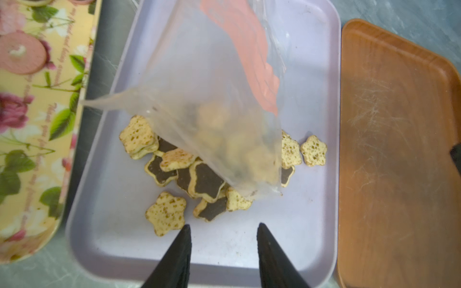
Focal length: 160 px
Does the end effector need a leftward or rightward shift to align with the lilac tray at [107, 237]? Left
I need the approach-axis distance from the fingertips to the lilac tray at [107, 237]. Roughly 1.6 cm
